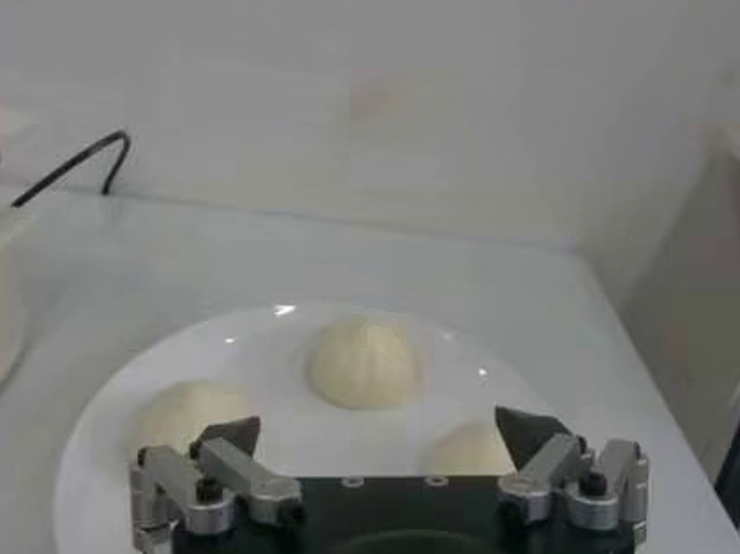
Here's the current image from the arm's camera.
How much is the distance from the surface at (94, 166) to the surface at (193, 277)? I need it in mm. Digits only. 253
The surface at (495, 154) or the surface at (638, 360), which one's closer? surface at (638, 360)
So how far away from us is the surface at (193, 277) in this picture? I need it in mm. Digits only. 562
checking depth order, the surface at (463, 168) or the surface at (606, 519) nearer the camera? surface at (606, 519)
Tell me the distance from the camera to the surface at (378, 343). I need it in mm. Digits only. 435
In this image, is the surface at (94, 166) over 1500 mm away from the camera? Reply YES or NO. NO
